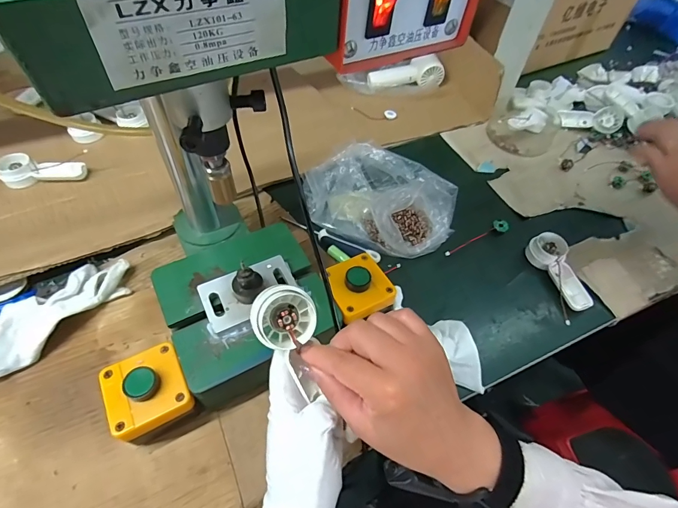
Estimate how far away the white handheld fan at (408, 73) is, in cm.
75.2
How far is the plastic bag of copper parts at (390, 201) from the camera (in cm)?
53.3
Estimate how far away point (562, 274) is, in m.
0.49
